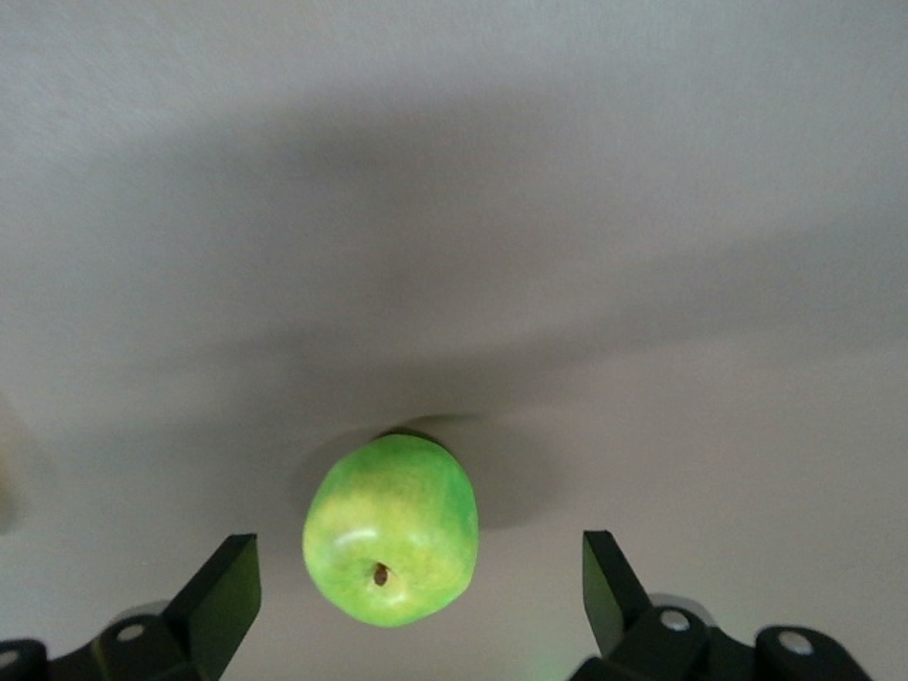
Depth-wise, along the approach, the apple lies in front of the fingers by 61 millimetres.
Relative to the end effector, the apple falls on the left.
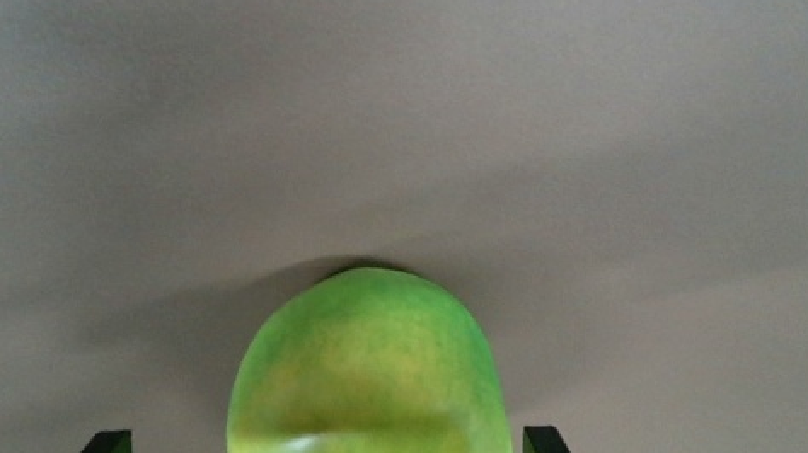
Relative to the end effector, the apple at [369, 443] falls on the right.
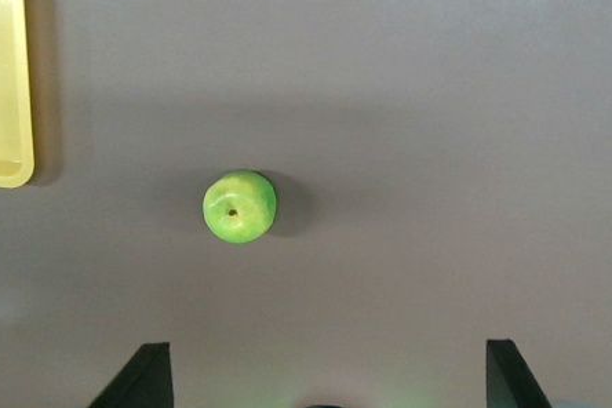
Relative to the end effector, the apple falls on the left.
